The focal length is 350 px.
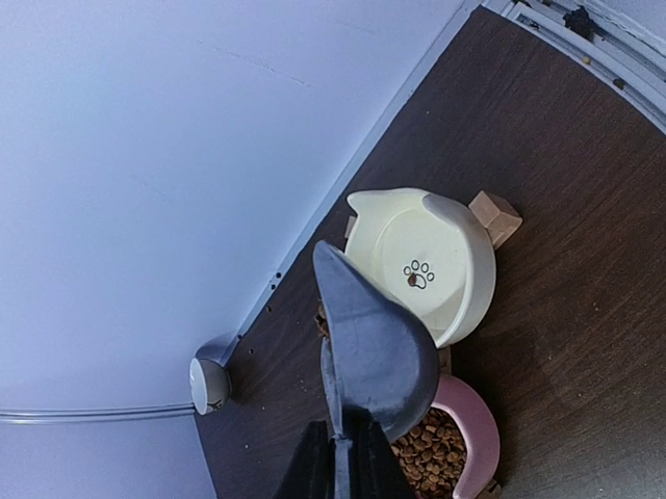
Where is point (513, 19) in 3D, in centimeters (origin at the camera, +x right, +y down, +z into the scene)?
(15.5, -20.3, 24.2)

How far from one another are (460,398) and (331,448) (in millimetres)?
173

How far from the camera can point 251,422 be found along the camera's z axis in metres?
0.573

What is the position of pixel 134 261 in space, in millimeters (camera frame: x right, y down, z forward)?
(-272, 18, 418)

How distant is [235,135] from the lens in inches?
13.24

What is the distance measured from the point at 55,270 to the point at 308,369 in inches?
14.56

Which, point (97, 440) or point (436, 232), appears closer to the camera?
point (436, 232)

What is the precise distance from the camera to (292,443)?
0.461 meters

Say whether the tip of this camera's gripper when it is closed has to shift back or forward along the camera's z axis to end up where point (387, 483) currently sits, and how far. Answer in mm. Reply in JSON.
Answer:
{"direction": "back", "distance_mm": 31}

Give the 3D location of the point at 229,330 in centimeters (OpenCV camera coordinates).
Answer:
(-20.9, 15.7, 64.2)

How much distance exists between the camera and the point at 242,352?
1.996ft

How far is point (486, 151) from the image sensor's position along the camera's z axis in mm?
261

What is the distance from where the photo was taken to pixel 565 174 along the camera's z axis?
0.686 feet

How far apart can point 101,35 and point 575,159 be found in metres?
0.373

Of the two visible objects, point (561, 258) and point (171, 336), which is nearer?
point (561, 258)

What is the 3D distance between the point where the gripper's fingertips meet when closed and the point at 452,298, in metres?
0.177

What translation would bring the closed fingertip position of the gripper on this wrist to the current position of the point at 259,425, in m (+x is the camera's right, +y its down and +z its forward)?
(-0.138, 0.252, 0.455)

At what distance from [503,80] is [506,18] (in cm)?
6.5

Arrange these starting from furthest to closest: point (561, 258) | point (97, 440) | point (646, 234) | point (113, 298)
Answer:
1. point (97, 440)
2. point (113, 298)
3. point (561, 258)
4. point (646, 234)

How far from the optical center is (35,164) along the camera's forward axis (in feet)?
0.844

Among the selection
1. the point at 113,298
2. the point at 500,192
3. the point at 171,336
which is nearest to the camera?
the point at 500,192

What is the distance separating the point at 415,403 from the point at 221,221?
14.99 inches

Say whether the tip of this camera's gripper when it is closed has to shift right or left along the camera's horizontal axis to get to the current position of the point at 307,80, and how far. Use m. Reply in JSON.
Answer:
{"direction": "left", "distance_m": 0.032}

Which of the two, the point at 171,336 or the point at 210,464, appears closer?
the point at 171,336

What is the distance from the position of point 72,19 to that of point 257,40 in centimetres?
16.3

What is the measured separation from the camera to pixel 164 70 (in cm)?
25.3

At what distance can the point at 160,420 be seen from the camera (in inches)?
34.22
